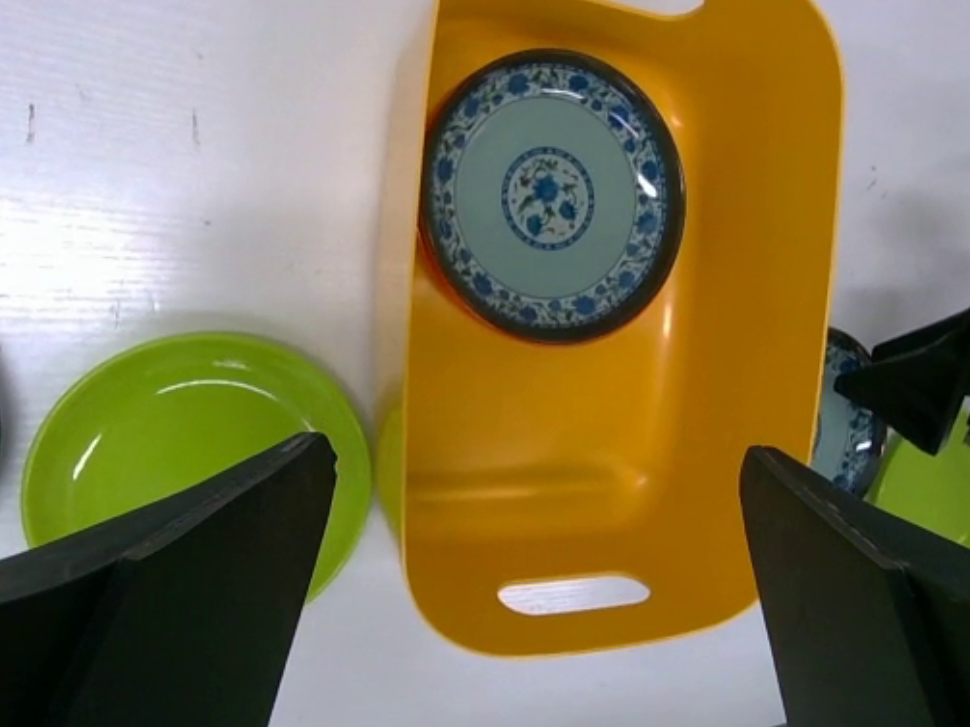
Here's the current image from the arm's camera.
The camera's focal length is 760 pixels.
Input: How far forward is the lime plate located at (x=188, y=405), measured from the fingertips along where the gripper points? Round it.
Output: 13 centimetres
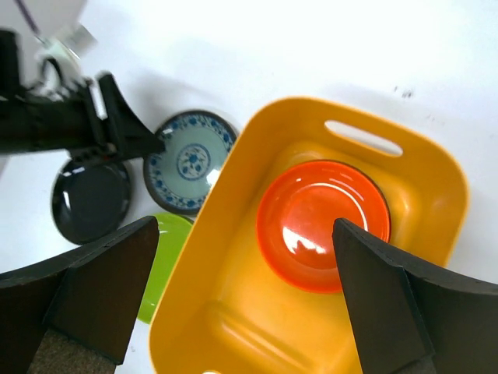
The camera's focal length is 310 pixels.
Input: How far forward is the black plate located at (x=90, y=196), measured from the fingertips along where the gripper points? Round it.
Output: 21 centimetres
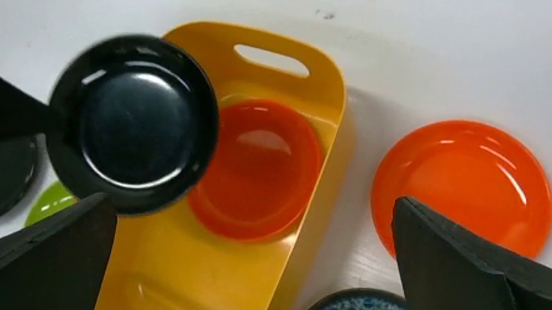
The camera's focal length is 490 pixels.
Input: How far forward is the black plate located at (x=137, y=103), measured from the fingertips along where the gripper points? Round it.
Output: 19 centimetres
